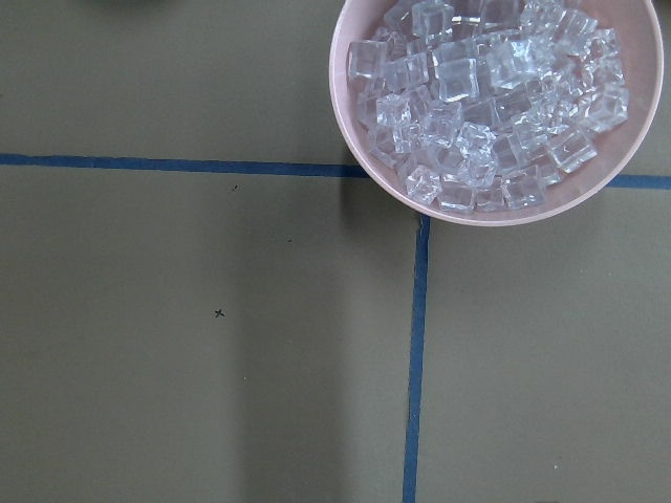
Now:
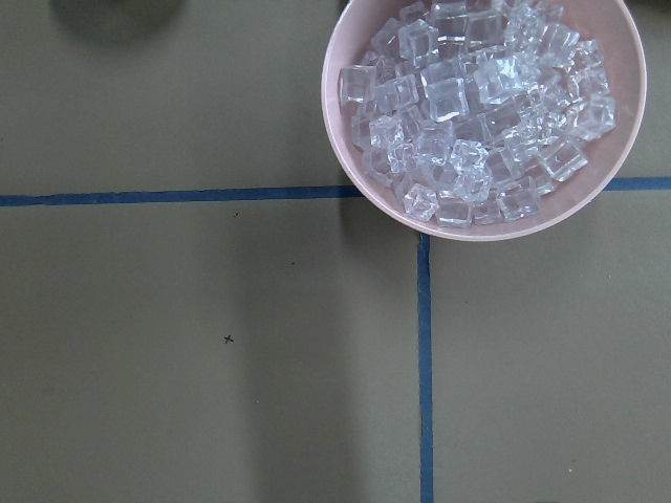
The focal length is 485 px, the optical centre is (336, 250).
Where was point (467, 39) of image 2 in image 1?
[482, 20]
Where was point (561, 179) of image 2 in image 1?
[568, 170]
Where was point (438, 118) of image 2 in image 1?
[447, 99]
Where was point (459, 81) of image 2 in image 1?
[471, 61]
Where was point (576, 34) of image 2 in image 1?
[594, 21]
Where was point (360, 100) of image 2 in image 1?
[368, 75]
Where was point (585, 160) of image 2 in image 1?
[594, 152]
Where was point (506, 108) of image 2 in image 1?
[518, 94]
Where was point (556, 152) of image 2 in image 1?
[565, 142]
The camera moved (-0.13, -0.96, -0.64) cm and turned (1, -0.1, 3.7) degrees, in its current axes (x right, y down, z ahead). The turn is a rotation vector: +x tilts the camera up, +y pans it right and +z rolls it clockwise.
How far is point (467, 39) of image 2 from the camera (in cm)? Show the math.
In image 1: (482, 20)
Lens distortion: small
Corrected for the turn = (482, 20) rotated by (-1, 0.1, -3.7) degrees = (467, 21)
Shift in y = 21 - 39 = -18 px
Pixels from centre = 21 - 250 = -229 px
Depth = (focal length * move down - pixels from centre * move ahead) / shift = (485 * (-0.96) - (-229) * (-0.64)) / (-18) = (-465.6 - 146.56) / (-18) = -612.16 / (-18) = 34.0 cm
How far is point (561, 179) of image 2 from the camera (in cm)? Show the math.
In image 1: (568, 170)
Lens distortion: small
Corrected for the turn = (568, 170) rotated by (-1, 0.1, -3.7) degrees = (563, 164)
Shift in y = 164 - 179 = -15 px
Pixels from centre = 164 - 250 = -86 px
Depth = (focal length * move down - pixels from centre * move ahead) / shift = (485 * (-0.96) - (-86) * (-0.64)) / (-15) = (-465.6 - 55.04) / (-15) = -520.64 / (-15) = 34.7 cm
